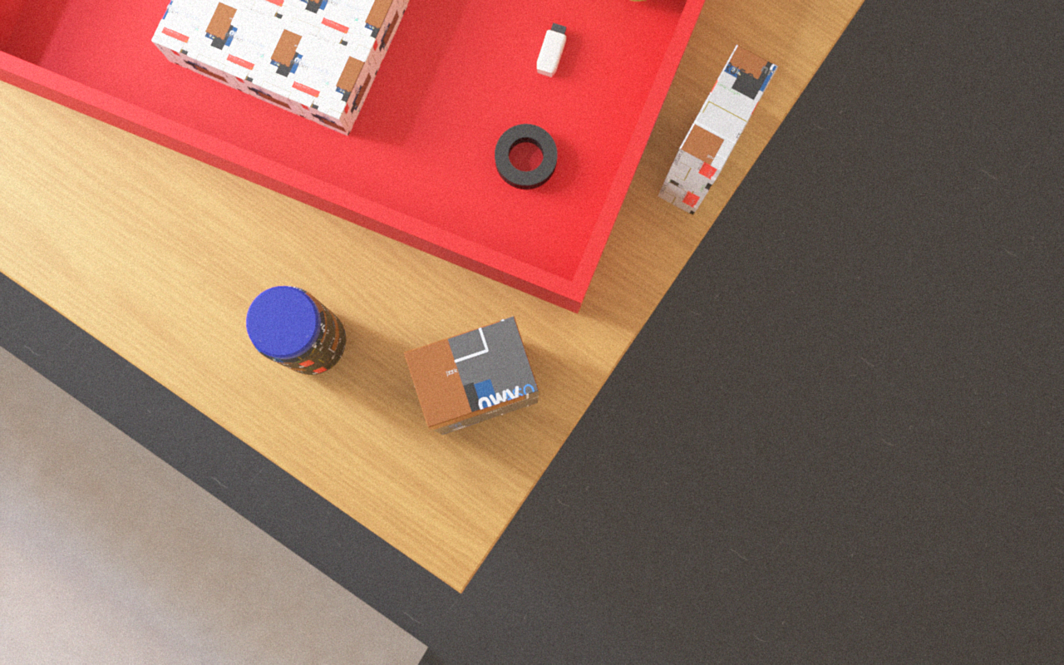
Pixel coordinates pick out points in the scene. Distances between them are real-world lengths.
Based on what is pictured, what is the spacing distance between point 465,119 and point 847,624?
112.8 centimetres

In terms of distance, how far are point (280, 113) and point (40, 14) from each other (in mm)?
245

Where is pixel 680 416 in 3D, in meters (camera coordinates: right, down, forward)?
(0.229, 0.131, 1.963)

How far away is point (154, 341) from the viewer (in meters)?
1.151

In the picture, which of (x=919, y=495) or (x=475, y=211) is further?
(x=919, y=495)

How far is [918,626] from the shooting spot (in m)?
1.928

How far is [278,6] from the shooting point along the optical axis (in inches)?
44.27

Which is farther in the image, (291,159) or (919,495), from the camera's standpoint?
(919,495)

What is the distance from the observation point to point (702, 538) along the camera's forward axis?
1.942m

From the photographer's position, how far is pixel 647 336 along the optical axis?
1977 mm

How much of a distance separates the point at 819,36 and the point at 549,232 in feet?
1.031

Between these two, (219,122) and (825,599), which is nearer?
(219,122)

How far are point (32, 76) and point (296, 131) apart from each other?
230 mm

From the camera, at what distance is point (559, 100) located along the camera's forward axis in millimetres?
1175

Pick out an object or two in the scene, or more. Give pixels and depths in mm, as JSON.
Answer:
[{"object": "jar", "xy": [295, 330], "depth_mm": 1007}]

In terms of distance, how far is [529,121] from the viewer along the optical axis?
1172 millimetres

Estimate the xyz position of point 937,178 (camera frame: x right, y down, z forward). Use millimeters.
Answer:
(641, -244, 2007)

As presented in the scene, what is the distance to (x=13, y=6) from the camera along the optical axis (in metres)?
1.166
